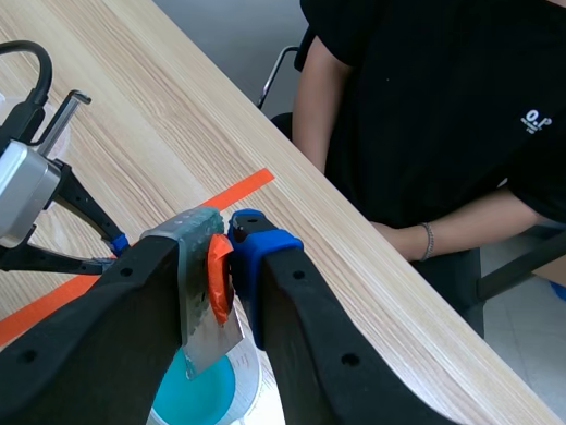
* **extra camera distance the surface at (161, 169) compared to the surface at (36, 183):** 30 cm
* **depth at the surface at (354, 77):** 72 cm
* **the surface at (469, 424) camera distance:** 47 cm
* **estimated depth of the surface at (143, 50):** 59 cm
* **range to the surface at (415, 82):** 63 cm
* **estimated 3D distance, the surface at (36, 183) to the surface at (469, 424):** 48 cm
